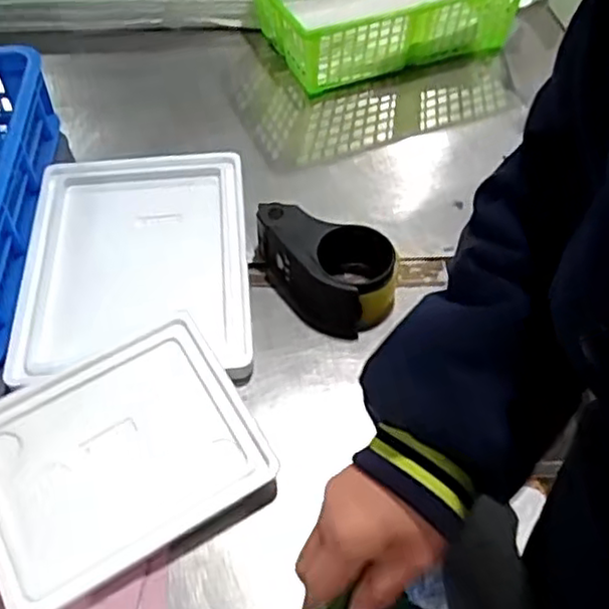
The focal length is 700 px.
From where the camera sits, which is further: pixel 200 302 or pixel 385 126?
pixel 385 126

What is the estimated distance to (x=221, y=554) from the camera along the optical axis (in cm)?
55.9

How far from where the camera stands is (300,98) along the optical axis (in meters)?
0.913

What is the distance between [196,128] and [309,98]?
0.540 ft

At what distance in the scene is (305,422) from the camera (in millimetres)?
629

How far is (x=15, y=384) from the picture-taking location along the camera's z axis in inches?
24.48

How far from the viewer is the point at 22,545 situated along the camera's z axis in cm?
53.9

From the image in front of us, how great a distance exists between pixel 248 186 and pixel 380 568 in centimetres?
49.5

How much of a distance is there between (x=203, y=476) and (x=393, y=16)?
60.9 cm

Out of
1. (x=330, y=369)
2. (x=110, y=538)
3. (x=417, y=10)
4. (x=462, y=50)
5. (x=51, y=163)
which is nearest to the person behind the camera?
(x=110, y=538)

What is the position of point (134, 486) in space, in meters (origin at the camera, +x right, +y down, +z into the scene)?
(-0.138, 0.147, 0.565)

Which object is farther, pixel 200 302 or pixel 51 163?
pixel 51 163

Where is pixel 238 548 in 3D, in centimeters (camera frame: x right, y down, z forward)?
(-5.3, 19.4, 56.3)

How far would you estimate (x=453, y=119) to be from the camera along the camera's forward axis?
895 millimetres

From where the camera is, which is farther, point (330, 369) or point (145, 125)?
point (145, 125)

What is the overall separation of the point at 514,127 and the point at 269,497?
0.555 m

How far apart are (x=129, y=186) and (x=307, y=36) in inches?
11.15

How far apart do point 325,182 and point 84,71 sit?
38.0 cm

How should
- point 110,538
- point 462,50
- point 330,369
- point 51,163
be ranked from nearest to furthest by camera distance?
point 110,538
point 330,369
point 51,163
point 462,50

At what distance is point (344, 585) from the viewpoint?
1.293 ft

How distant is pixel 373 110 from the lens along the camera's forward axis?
90.4 centimetres

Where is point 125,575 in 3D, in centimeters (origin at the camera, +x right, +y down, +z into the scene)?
(-13.7, 20.6, 53.6)

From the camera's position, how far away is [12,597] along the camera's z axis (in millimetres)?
519
